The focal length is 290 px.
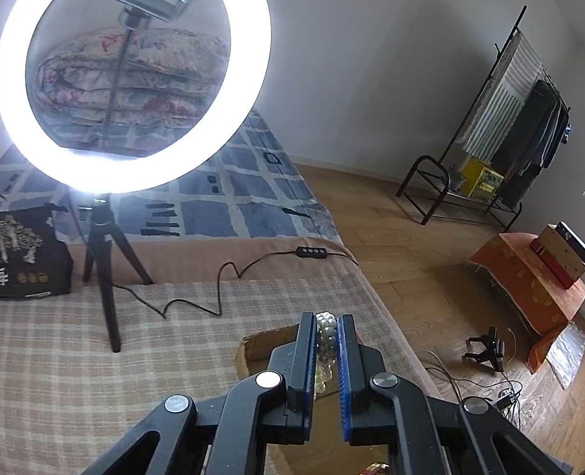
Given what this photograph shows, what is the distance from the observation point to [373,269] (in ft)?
3.99

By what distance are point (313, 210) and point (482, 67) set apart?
195.9 cm

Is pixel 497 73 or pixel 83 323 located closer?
pixel 83 323

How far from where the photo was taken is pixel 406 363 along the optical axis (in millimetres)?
447

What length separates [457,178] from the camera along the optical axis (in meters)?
1.76

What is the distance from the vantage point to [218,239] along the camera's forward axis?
1.836 feet

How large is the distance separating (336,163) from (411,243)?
2.401ft

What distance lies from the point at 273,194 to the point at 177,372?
21.87 inches

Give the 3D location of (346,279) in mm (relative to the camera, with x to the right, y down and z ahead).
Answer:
(108, 84, 585)

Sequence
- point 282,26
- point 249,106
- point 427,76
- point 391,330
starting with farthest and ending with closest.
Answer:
point 427,76
point 282,26
point 391,330
point 249,106

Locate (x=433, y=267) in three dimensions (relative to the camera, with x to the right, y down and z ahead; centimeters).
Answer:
(72.8, 15.2, 139.7)

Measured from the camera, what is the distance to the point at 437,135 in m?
1.94

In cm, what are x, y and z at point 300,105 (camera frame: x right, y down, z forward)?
(3.0, -73.6, 152.8)

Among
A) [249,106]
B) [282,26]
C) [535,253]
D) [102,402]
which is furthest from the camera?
[535,253]

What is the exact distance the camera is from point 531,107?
1.44 meters

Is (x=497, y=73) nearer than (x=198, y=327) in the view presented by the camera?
No

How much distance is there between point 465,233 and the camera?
194.3 cm

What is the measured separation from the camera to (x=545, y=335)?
3.484 ft

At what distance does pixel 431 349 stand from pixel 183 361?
92.1cm

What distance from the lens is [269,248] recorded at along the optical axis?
58.8cm

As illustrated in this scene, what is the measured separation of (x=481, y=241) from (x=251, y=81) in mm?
2288

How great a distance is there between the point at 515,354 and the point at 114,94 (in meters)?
1.67

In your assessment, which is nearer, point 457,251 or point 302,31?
point 302,31
